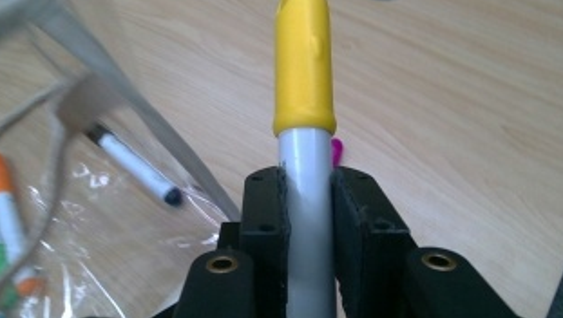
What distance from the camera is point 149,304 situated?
0.908 feet

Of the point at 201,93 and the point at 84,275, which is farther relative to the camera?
the point at 201,93

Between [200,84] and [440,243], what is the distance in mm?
250

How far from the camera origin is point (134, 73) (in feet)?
1.257

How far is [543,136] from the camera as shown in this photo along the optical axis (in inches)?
13.10

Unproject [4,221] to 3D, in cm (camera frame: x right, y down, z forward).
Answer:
(-21.4, 4.8, 29.6)

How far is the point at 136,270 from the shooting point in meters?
0.289

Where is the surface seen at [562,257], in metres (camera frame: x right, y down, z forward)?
(0.202, 0.071, 0.284)

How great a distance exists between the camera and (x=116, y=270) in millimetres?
289

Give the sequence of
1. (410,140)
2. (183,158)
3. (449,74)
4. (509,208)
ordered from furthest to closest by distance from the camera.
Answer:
(449,74)
(410,140)
(509,208)
(183,158)

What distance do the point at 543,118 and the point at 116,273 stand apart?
372 millimetres

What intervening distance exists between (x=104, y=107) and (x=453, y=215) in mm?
256

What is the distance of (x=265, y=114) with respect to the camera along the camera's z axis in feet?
1.161

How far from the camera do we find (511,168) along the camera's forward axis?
31.9 centimetres

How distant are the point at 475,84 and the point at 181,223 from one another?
28.6 centimetres

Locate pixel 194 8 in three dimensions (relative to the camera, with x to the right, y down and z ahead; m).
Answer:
(-0.094, -0.162, 0.424)

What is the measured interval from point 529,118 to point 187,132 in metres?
0.297

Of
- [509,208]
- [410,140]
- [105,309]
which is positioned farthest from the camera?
[410,140]

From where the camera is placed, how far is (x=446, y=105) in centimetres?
35.2

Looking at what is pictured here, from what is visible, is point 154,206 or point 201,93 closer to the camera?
point 154,206

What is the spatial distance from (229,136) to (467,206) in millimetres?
202

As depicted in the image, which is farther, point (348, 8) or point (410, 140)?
point (348, 8)

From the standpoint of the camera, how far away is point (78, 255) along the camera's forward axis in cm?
29.5
